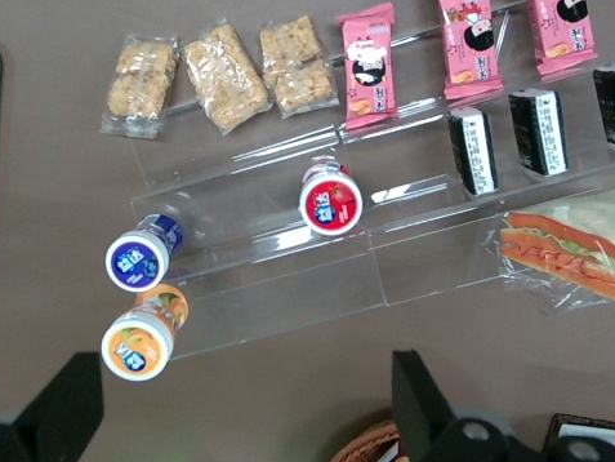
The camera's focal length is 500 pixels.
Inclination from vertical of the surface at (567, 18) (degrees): 89
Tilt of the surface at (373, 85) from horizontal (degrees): 6
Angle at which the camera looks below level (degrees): 73
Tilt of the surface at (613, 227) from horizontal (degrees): 83
